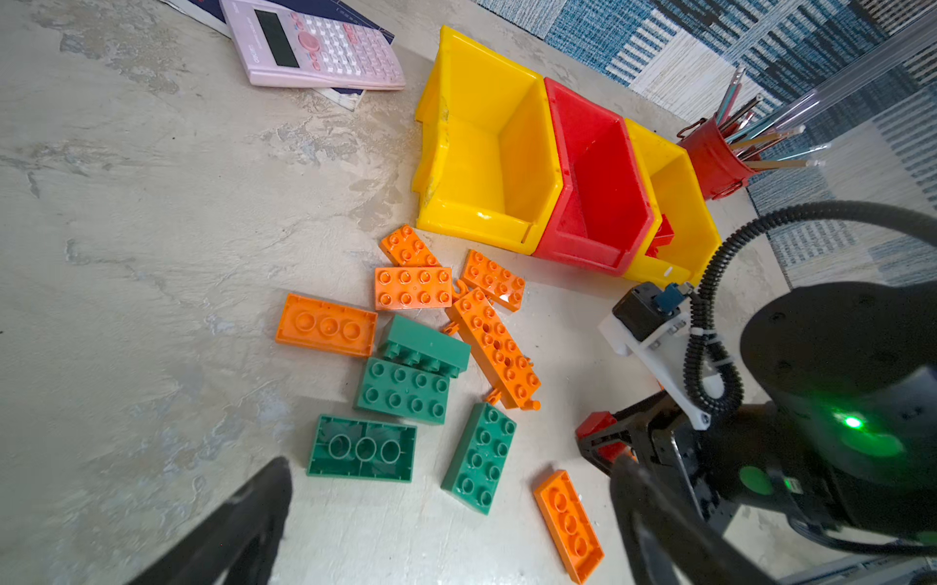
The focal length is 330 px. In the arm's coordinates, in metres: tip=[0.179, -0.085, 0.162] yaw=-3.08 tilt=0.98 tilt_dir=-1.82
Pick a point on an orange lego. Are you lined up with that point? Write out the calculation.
Orange lego: pixel (558, 500)
Spot straight below the gripper: (356, 461)
Gap right in the picture ≈ 0.163 m
Gap up in the picture ≈ -0.030 m
Picture right, in the arm's axes = (cos(yaw), sin(yaw)) = (cos(-3.08), sin(-3.08)) = (-0.998, -0.062)
Picture up, in the arm's axes = (-sin(yaw), cos(yaw)) = (0.062, -0.998)
Move = gap right · picture right + gap up · picture up = 0.163 · (-0.998, -0.062) + (-0.030) · (0.062, -0.998) = (-0.165, 0.020) m
Target = tip + move = (0.179, -0.085) + (-0.165, 0.020) = (0.014, -0.065) m
Distance to move = √((-0.165)² + 0.020²) = 0.166 m
Lined up (within 0.02 m)? 0.166 ≥ 0.02, so no
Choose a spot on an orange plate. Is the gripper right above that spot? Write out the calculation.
Orange plate: pixel (405, 287)
Spot straight below the gripper: (356, 461)
Gap right in the picture ≈ 0.024 m
Gap up in the picture ≈ 0.116 m
Picture right, in the arm's axes = (cos(yaw), sin(yaw)) = (cos(-3.08), sin(-3.08)) = (-0.998, -0.062)
Picture up, in the arm's axes = (-sin(yaw), cos(yaw)) = (0.062, -0.998)
Move = gap right · picture right + gap up · picture up = 0.024 · (-0.998, -0.062) + 0.116 · (0.062, -0.998) = (-0.017, -0.117) m
Target = tip + move = (0.179, -0.085) + (-0.017, -0.117) = (0.162, -0.202) m
Distance to move = √((-0.017)² + (-0.117)²) = 0.118 m
Lined up (within 0.02 m)? 0.118 ≥ 0.02, so no
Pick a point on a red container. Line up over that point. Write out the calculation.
Red container: pixel (600, 222)
Spot straight below the gripper: (356, 461)
Gap right in the picture ≈ 0.262 m
Gap up in the picture ≈ 0.237 m
Picture right, in the arm's axes = (cos(yaw), sin(yaw)) = (cos(-3.08), sin(-3.08)) = (-0.998, -0.062)
Picture up, in the arm's axes = (-sin(yaw), cos(yaw)) = (0.062, -0.998)
Move = gap right · picture right + gap up · picture up = 0.262 · (-0.998, -0.062) + 0.237 · (0.062, -0.998) = (-0.247, -0.253) m
Target = tip + move = (0.179, -0.085) + (-0.247, -0.253) = (-0.068, -0.338) m
Distance to move = √((-0.247)² + (-0.253)²) = 0.354 m
Lined up to begin with (within 0.02 m)? 0.354 ≥ 0.02, so no
